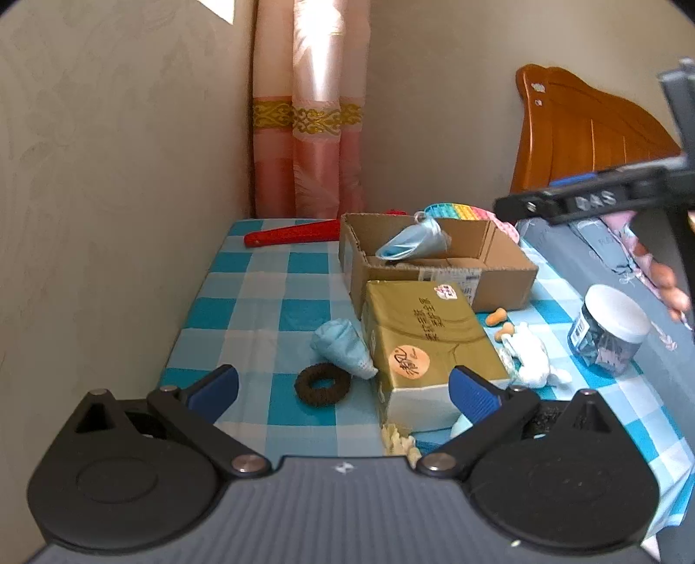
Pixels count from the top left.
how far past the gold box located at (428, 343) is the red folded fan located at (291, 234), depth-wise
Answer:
250 millimetres
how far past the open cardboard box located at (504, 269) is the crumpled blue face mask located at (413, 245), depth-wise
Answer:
76 millimetres
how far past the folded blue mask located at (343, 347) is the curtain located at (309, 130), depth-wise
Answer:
298 millimetres
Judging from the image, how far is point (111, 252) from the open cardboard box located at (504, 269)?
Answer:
377 millimetres
